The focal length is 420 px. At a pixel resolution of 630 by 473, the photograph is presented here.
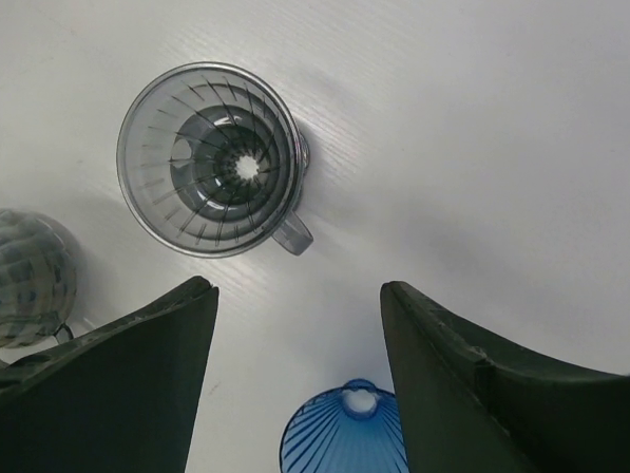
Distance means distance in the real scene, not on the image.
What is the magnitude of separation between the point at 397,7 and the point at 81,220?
0.283 metres

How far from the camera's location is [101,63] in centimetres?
30.4

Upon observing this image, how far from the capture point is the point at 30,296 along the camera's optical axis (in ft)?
0.928

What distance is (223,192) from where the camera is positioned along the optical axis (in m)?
0.282

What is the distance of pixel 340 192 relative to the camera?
0.300 m

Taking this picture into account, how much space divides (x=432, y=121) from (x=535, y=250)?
116 mm

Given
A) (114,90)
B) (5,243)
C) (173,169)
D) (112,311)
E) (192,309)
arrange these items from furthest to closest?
(112,311) → (114,90) → (5,243) → (173,169) → (192,309)

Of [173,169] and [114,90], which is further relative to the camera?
[114,90]

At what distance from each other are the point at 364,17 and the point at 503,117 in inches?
4.62

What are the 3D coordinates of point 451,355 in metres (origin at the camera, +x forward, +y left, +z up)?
(0.080, -0.026, -0.023)

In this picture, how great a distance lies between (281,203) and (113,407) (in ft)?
0.544

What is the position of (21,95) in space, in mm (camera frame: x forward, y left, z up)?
(314, 229, 110)

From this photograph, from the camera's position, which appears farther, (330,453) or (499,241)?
(499,241)

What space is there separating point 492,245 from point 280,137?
0.556 ft

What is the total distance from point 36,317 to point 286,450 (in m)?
0.202

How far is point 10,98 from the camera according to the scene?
1.033 feet

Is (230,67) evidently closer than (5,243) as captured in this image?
Yes

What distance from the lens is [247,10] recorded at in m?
0.289

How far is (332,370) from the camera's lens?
0.317 metres

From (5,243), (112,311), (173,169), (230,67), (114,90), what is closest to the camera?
(230,67)

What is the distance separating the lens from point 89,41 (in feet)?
0.995

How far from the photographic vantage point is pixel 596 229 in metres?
0.287

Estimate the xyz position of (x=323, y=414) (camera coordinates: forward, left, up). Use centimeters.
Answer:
(27.9, -0.6, -12.0)
